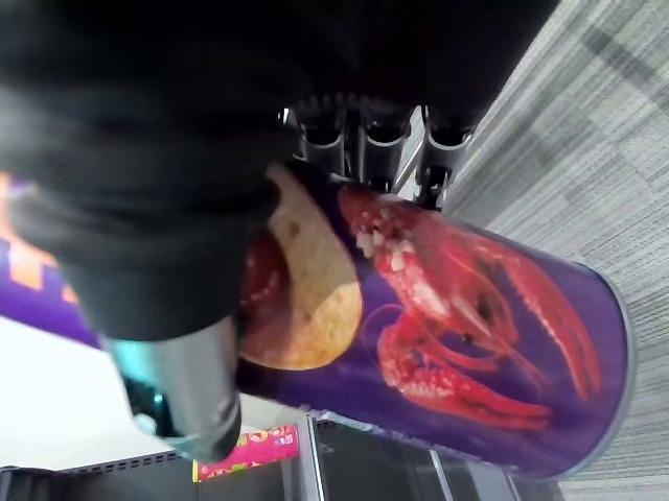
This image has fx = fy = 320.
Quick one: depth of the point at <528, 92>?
Approximately 70.5 centimeters
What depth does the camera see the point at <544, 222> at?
Approximately 67.3 centimeters
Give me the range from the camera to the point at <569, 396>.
Approximately 8.5 centimeters
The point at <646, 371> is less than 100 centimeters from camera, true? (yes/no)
Yes
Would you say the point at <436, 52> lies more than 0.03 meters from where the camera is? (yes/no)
Yes
